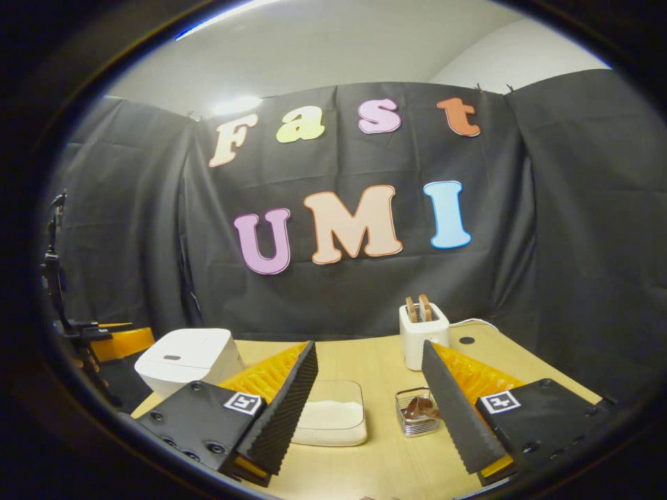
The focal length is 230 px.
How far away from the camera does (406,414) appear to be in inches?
11.33

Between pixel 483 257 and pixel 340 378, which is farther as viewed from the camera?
pixel 483 257

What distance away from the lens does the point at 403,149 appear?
0.845 meters

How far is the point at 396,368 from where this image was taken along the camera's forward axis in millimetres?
551

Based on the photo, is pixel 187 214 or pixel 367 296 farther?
pixel 187 214

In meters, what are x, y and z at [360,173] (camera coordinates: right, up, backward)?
(0.103, 0.355, -0.865)

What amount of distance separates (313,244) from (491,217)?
747 millimetres

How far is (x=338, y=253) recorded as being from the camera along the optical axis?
87.3cm

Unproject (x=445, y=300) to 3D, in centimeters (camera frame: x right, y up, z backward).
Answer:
(43.2, -22.5, -77.1)

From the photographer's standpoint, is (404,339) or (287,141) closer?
(404,339)

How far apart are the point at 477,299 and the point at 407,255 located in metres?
0.366

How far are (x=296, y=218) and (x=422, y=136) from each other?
698mm

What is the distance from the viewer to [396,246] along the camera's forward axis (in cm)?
83.7

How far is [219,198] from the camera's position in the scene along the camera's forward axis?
96.9 centimetres

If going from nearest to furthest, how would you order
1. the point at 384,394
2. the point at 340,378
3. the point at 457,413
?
the point at 457,413, the point at 384,394, the point at 340,378

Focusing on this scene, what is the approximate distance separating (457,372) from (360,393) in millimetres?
385

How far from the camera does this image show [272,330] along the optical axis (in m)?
0.925

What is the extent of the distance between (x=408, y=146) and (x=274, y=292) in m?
0.920

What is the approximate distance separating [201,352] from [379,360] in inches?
20.52

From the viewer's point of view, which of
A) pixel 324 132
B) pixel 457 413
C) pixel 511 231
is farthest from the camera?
pixel 324 132

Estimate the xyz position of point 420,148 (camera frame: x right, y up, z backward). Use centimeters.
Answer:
(35.7, 51.3, -83.2)

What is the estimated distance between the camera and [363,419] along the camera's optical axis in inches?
11.15

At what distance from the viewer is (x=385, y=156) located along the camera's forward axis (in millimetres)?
855
